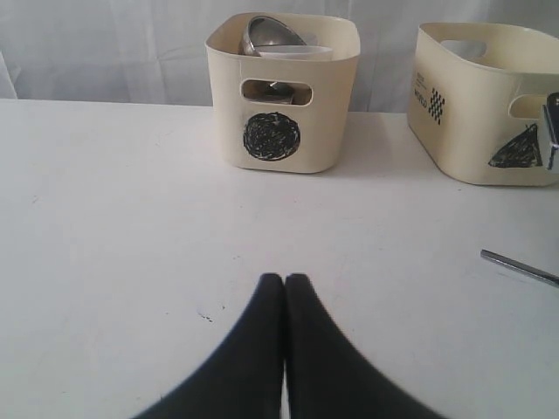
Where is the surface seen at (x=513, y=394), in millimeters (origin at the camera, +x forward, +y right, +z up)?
(311, 169, -147)

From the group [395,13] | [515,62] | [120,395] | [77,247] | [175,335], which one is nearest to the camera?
[120,395]

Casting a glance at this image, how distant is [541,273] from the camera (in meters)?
0.42

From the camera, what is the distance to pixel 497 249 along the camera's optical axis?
46.6 centimetres

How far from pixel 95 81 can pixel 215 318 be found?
718 mm

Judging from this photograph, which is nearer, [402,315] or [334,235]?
[402,315]

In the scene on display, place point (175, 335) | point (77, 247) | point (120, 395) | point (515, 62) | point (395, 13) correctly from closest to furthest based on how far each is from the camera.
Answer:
1. point (120, 395)
2. point (175, 335)
3. point (77, 247)
4. point (515, 62)
5. point (395, 13)

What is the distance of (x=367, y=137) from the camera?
71.8 cm

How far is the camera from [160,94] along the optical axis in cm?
91.1

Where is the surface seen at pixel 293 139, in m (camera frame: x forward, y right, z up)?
(0.574, 0.021, 0.068)

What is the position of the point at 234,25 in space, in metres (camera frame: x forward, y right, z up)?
(0.703, -0.071, 0.268)

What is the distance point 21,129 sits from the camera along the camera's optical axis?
27.73 inches

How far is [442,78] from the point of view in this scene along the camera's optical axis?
613 mm

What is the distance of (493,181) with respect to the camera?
0.58 metres

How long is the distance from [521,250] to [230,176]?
1.177ft

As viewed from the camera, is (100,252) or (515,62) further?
(515,62)

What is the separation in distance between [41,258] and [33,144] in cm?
30.0

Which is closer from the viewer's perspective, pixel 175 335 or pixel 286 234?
pixel 175 335

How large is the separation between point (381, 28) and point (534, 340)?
635 millimetres

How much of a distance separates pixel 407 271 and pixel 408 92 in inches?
20.98

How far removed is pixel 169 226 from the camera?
0.48 m

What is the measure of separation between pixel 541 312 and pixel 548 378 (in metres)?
0.07

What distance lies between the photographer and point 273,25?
2.294 ft
